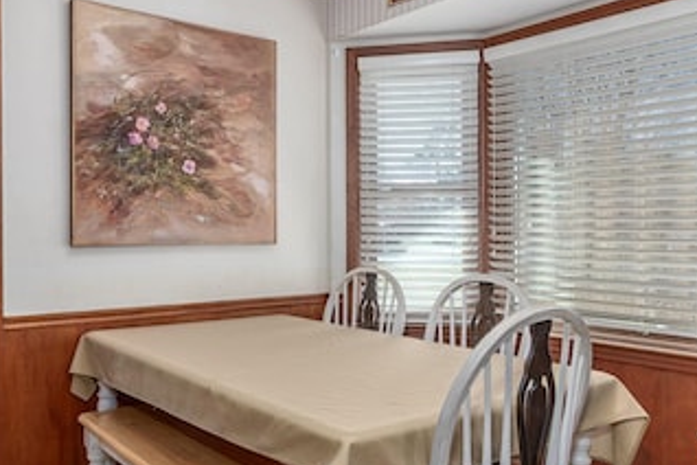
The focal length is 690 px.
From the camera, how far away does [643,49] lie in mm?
3026

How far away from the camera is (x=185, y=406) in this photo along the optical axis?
198cm

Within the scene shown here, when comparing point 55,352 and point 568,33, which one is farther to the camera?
point 568,33

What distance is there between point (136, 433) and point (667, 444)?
2084 mm

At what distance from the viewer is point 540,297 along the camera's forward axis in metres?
3.37

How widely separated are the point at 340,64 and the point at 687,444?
2393 mm

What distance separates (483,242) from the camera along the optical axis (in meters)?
3.60

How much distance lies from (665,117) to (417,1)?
3.86 ft

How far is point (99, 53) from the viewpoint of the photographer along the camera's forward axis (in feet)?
9.30

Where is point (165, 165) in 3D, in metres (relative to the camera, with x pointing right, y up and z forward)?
(-0.83, 0.30, 3.03)

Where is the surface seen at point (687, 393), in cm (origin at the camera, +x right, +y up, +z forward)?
(132, -64, 279)

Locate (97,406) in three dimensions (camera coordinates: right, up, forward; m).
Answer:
(-1.05, -0.73, 2.75)

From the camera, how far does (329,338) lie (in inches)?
103

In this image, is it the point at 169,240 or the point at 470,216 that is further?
the point at 470,216

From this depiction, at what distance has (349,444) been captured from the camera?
140 cm

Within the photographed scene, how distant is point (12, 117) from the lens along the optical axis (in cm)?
262

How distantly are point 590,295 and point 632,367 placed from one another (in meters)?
0.37

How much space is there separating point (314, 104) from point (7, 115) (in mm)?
1561

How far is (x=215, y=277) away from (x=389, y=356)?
124 centimetres

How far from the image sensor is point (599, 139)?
3.17m

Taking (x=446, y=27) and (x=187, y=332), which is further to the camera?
(x=446, y=27)
